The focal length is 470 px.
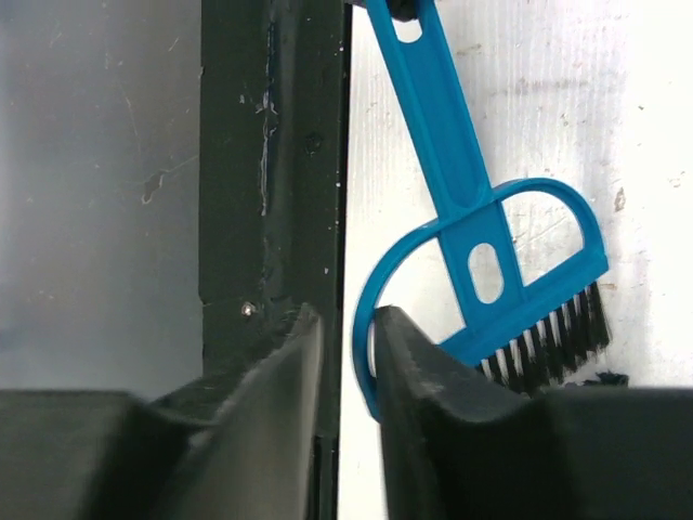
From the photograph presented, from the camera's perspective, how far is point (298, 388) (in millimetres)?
122

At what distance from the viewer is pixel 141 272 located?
0.425 m

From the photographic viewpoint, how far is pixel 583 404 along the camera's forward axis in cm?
3.3

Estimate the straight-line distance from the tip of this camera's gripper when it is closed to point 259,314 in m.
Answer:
0.211

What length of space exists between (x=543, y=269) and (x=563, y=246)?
15 mm

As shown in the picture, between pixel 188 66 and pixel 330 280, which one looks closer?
pixel 330 280

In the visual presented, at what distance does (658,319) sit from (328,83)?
9.21 inches

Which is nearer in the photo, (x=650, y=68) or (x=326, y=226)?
(x=650, y=68)

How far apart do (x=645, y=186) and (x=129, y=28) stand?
1.406ft

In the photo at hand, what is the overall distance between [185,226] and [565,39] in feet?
0.988

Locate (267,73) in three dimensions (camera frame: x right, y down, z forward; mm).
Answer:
(-56, -133, 334)

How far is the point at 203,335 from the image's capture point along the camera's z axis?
0.384 meters

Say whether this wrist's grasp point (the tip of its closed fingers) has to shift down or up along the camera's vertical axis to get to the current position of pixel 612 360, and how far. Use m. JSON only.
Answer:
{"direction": "down", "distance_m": 0.031}

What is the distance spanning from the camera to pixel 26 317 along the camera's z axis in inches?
21.58

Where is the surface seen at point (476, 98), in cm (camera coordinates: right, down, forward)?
(7.2, -9.0, 25.9)

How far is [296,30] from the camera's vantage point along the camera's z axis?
32.1 centimetres

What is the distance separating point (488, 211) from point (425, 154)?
0.090 feet

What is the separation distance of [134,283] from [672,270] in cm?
40.8

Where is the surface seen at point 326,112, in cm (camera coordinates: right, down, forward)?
(-1.3, -9.8, 31.2)

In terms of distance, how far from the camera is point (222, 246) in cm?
36.7

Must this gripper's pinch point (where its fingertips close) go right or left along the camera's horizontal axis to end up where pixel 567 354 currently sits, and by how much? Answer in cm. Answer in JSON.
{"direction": "right", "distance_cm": 8.1}

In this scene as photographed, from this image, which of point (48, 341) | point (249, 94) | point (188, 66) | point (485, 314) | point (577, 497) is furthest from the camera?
point (48, 341)

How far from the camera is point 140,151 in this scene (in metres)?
0.418

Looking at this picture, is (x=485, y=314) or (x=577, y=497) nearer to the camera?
(x=577, y=497)

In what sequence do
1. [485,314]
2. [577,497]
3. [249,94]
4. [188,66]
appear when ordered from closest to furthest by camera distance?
[577,497]
[485,314]
[249,94]
[188,66]

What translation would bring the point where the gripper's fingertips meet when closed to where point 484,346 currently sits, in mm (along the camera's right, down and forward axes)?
(45, 9, -1)

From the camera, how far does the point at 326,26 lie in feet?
1.012
